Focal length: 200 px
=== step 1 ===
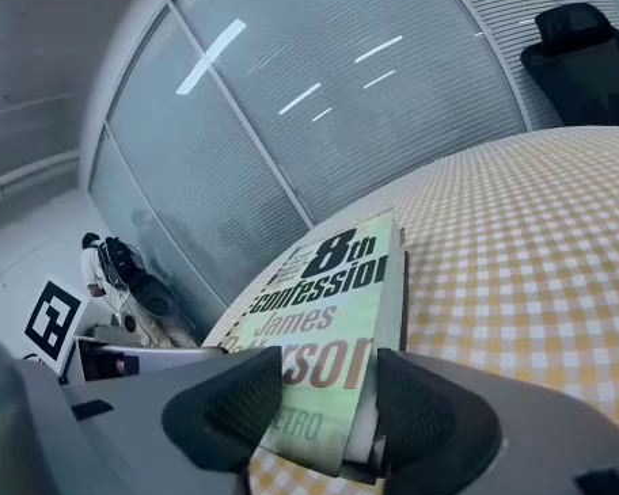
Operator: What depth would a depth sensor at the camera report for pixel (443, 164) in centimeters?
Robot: 52.7 centimetres
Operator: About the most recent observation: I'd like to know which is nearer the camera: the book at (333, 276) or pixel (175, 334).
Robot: the book at (333, 276)
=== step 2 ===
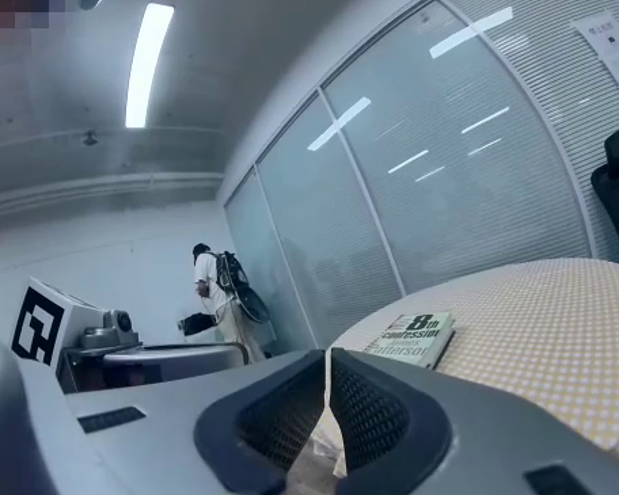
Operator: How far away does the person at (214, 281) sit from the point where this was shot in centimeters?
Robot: 209.9 centimetres
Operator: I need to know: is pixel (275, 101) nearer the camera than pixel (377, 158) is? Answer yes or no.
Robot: no
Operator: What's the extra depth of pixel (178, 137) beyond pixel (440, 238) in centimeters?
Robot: 147.1 centimetres
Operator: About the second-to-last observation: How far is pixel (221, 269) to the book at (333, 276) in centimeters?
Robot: 144.0 centimetres
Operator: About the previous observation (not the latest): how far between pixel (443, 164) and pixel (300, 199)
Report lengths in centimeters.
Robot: 64.6 centimetres
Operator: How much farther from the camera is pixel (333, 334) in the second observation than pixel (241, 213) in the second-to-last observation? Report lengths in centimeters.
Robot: 61.9 centimetres
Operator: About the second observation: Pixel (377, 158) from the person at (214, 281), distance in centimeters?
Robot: 194.6 centimetres
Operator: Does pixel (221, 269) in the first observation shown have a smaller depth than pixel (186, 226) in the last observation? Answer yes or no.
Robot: yes
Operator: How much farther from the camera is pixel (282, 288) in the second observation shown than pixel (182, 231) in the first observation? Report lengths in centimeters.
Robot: 80.9 centimetres
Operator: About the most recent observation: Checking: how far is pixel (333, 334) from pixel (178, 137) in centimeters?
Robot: 320.4 centimetres
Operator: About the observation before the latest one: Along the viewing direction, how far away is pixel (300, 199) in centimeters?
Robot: 99.2 centimetres
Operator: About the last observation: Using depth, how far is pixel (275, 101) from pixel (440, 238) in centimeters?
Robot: 192.0 centimetres
